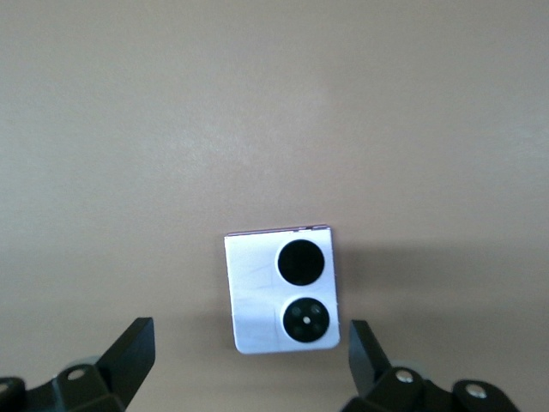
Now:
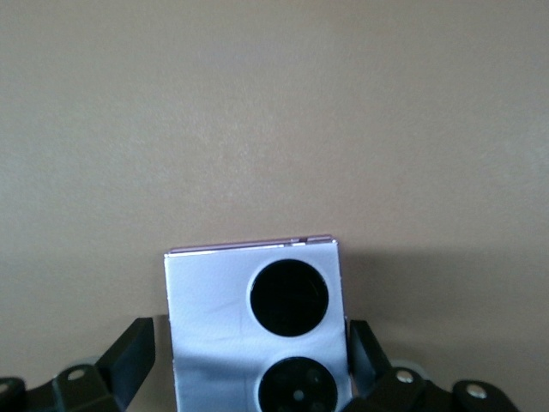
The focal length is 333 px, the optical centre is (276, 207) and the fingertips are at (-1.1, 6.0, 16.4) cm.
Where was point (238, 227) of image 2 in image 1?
[267, 219]
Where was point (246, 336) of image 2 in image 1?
[275, 285]
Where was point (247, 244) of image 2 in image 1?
[275, 230]
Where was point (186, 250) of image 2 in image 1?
[237, 234]
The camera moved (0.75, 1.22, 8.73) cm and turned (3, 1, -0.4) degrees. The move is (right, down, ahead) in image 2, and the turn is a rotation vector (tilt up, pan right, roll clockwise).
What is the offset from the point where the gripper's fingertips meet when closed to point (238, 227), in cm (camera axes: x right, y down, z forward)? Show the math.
Same point in image 1: (267, 219)
Lens distortion: small
Corrected for the turn = (267, 219) rotated by (-3, -1, 0.4) degrees = (261, 236)
Shift in x = 261 - 238 = 23 px
Pixels from centre = 261 - 276 = -15 px
Depth = (focal length · move right - pixels from centre · move ahead) / shift = (333 · 0.75 - (-15) · 8.73) / 23 = (249.75 - (-130.95)) / 23 = 380.7 / 23 = 16.6 cm
Right of the camera = (x - centre x) · depth / focal length = (238 - 276) · 16.6 / 333 = -1.9 cm
Down from the camera = (y - centre y) · depth / focal length = (227 - 207) · 16.6 / 333 = 1.0 cm
Offset = (right, down, depth) - fingertips = (-1.9, 1.0, 16.6) - (-1.1, 6.0, 16.4) = (-0.8, -5.0, 0.2) cm
Between the fingers? no
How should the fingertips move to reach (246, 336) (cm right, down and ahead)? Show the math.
Same point in image 1: (275, 285)
Lens distortion: small
Corrected for the turn = (275, 285) rotated by (-3, -1, 0.4) degrees = (269, 304)
Shift in y = 304 - 336 = -32 px
Pixels from centre = 304 - 207 = 97 px
Depth = (focal length · move down - pixels from centre · move ahead) / shift = (333 · 1.22 - 97 · 8.73) / (-32) = (406.26 - 846.81) / (-32) = -440.55 / (-32) = 13.8 cm
Right of the camera = (x - centre x) · depth / focal length = (246 - 276) · 13.8 / 333 = -1.2 cm
Down from the camera = (y - centre y) · depth / focal length = (336 - 207) · 13.8 / 333 = 5.3 cm
Offset = (right, down, depth) - fingertips = (-1.2, 5.3, 13.8) - (-1.1, 6.0, 16.4) = (-0.1, -0.7, -2.6) cm
Between the fingers? yes
